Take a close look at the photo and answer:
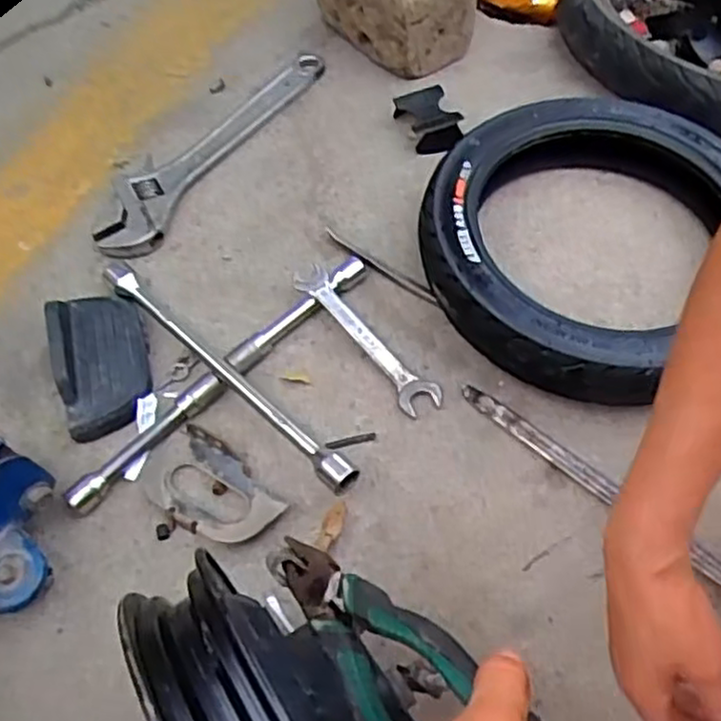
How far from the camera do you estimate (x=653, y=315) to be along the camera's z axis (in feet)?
2.311

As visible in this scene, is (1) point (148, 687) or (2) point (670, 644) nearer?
(1) point (148, 687)

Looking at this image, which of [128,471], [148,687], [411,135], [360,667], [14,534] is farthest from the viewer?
[411,135]

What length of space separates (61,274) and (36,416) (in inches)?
6.05

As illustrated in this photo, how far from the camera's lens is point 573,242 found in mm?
758

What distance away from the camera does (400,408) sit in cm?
66.7

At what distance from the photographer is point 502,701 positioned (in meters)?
0.286

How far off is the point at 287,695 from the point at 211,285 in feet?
1.543

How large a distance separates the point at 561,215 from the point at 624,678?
0.491 meters

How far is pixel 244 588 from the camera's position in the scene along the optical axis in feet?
1.970

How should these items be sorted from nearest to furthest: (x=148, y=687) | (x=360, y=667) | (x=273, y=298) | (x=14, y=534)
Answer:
(x=148, y=687) < (x=360, y=667) < (x=14, y=534) < (x=273, y=298)

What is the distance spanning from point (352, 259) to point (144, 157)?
26.7cm

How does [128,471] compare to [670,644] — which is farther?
[128,471]

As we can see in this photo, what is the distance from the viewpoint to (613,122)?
0.754m

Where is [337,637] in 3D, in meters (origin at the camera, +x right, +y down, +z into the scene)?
(-0.012, 0.143, 0.376)

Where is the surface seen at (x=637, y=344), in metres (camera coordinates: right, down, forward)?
(0.232, -0.013, 0.614)

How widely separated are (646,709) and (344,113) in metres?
0.657

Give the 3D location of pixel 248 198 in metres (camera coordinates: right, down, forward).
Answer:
(-0.120, -0.174, 0.786)

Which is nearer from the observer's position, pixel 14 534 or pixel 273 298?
pixel 14 534

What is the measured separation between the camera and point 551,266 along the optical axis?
743mm

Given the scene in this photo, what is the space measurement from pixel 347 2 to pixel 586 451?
567 millimetres

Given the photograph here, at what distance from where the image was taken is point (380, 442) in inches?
25.72

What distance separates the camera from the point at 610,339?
2.027 feet
